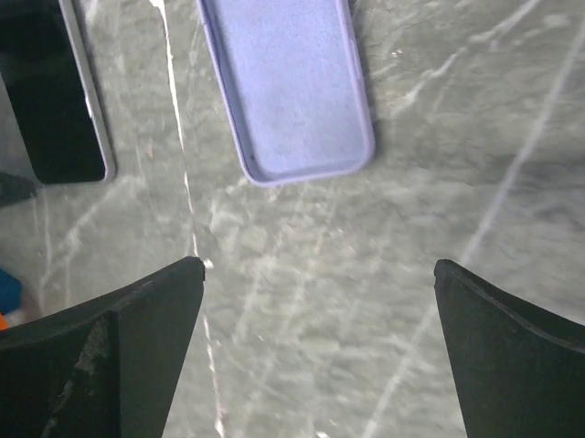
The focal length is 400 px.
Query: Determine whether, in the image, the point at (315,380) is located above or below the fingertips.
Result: Below
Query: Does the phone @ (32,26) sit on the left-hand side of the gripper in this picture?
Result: Yes
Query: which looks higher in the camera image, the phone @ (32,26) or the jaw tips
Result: The phone @ (32,26)
